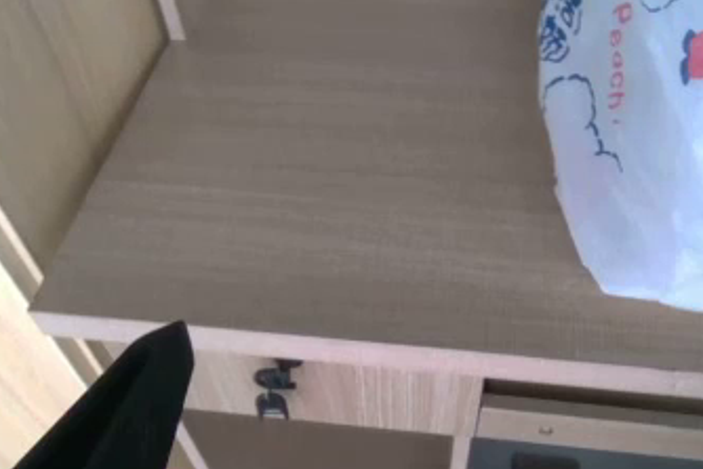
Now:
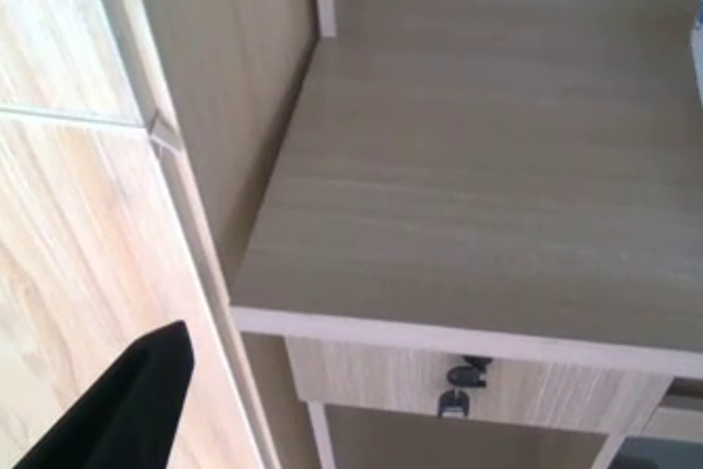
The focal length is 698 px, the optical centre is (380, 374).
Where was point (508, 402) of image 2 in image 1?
[335, 404]
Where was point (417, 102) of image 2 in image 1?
[254, 104]
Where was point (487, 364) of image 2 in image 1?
[294, 367]
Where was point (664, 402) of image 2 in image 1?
[484, 403]
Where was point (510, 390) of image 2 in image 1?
[333, 392]
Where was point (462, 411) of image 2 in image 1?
[281, 412]
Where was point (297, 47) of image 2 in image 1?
[144, 51]
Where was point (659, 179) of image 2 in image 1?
[483, 178]
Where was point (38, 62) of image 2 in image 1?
out of view
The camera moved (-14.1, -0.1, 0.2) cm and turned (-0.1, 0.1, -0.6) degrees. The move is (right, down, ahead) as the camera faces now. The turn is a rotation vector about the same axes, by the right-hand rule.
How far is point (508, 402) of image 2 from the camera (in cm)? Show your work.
Match in image 1: (335, 404)
Lens distortion: small
With the camera's turn undone = (335, 404) rotated by (0.1, -0.1, 0.6) degrees = (333, 402)
Parallax in x = 333 - 508 = -175 px
Pixels from centre = 333 - 380 = -47 px
Depth = (focal length × move right - pixels from centre × move ahead) / parallax = (698 × (-14.1) - (-47) × 0.2) / (-175) = (-9841.8 - (-9.4)) / (-175) = -9832.4 / (-175) = 56.2 cm
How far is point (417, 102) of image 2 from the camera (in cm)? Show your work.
Match in image 1: (254, 104)
Lens distortion: small
With the camera's turn undone = (254, 104) rotated by (0.1, -0.1, 0.6) degrees = (255, 101)
Parallax in x = 255 - 417 = -162 px
Pixels from centre = 255 - 380 = -125 px
Depth = (focal length × move right - pixels from centre × move ahead) / parallax = (698 × (-14.1) - (-125) × 0.2) / (-162) = (-9841.8 - (-25)) / (-162) = -9816.8 / (-162) = 60.6 cm
